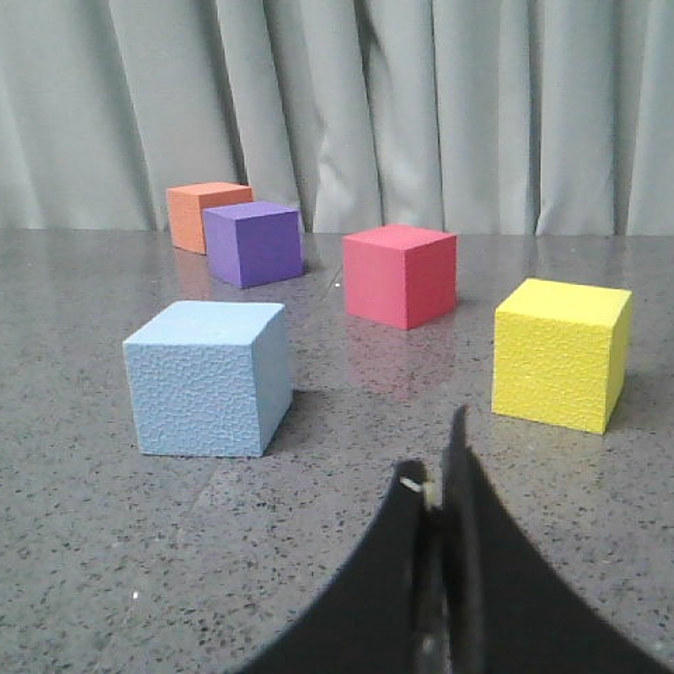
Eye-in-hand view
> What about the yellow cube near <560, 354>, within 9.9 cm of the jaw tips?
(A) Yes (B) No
B
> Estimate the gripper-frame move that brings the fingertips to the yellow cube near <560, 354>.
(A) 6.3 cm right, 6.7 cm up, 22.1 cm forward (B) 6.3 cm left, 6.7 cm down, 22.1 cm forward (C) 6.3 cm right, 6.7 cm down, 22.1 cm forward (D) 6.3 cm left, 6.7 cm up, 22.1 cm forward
C
